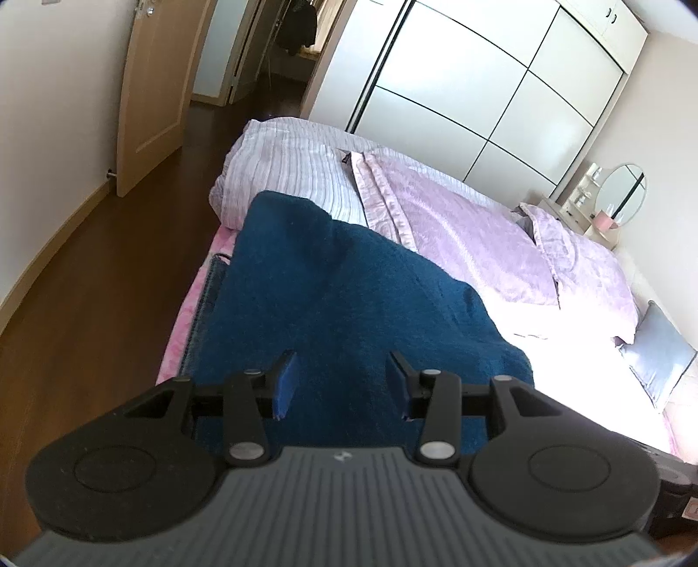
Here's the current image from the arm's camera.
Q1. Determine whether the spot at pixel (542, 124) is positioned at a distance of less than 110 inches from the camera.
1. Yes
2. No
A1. 1. Yes

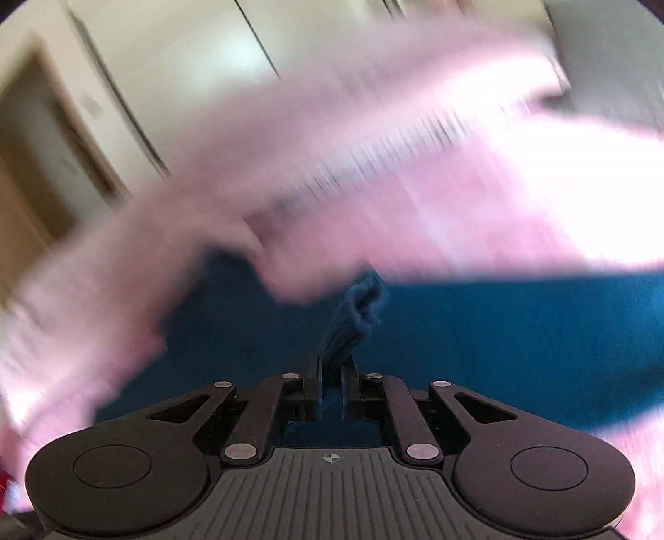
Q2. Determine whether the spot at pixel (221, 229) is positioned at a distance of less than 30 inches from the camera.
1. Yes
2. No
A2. 1. Yes

